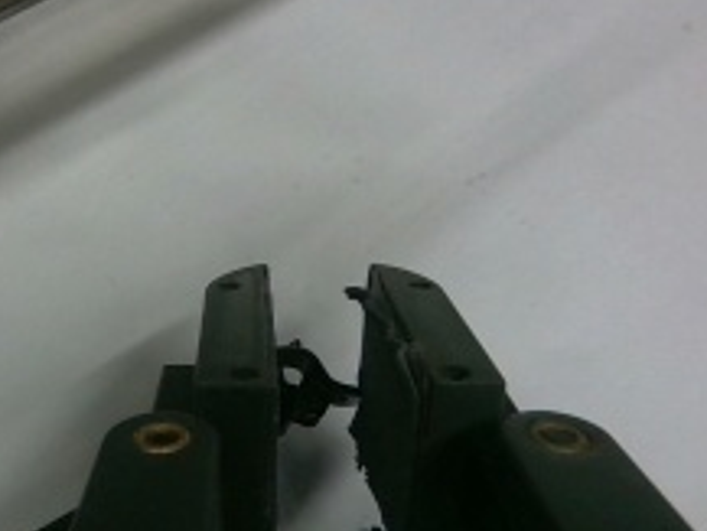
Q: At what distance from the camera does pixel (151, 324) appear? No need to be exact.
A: 12cm
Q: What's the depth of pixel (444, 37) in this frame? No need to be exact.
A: 17cm
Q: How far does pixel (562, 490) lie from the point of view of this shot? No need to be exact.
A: 7cm
